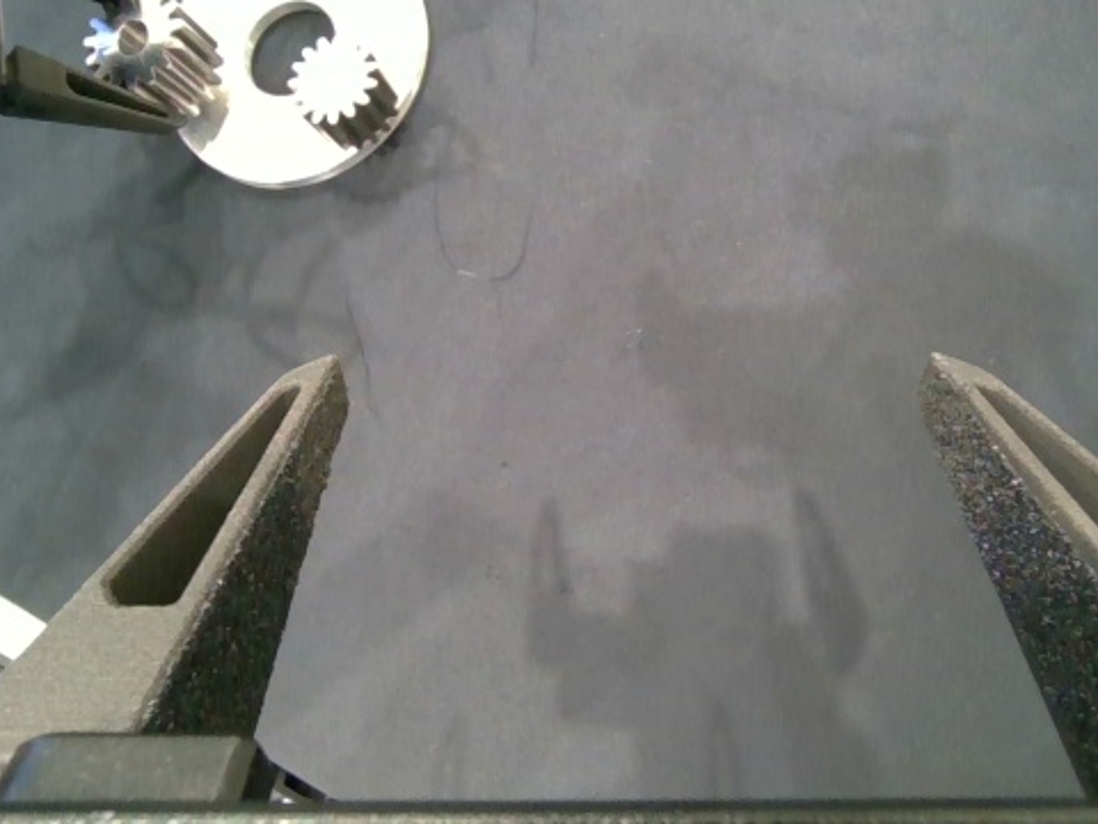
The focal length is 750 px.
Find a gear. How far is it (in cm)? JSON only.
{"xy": [341, 92], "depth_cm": 31.2}
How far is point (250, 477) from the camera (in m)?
0.10
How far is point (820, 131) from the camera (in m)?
0.31
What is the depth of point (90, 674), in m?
0.07
